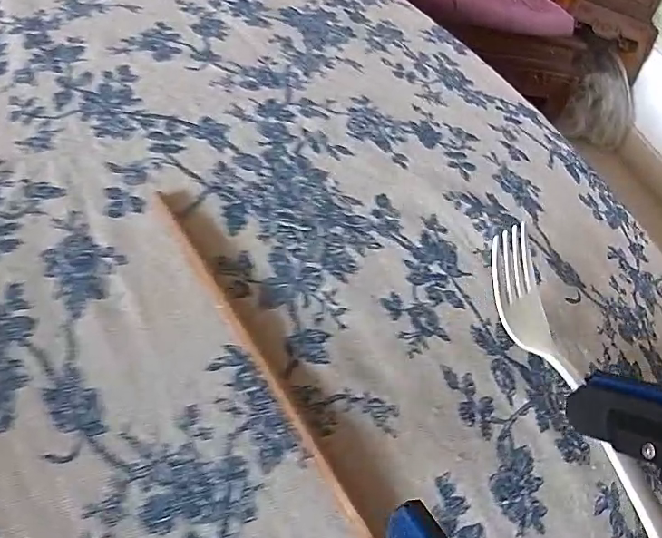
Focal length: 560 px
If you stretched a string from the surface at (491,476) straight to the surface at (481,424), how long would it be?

2.0 centimeters

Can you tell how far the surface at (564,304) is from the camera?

24.9 centimeters

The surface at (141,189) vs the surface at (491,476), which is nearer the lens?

the surface at (491,476)

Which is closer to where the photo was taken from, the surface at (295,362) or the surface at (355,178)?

the surface at (295,362)

